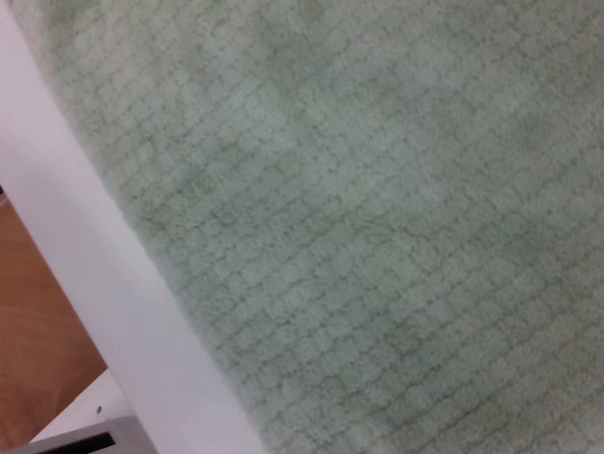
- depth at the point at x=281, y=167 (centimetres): 24.2
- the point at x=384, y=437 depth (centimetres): 22.3
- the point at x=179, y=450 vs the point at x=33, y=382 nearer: point at x=179, y=450
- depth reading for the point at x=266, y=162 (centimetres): 24.3
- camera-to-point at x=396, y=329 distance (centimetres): 22.6
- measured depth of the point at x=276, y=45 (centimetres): 24.6
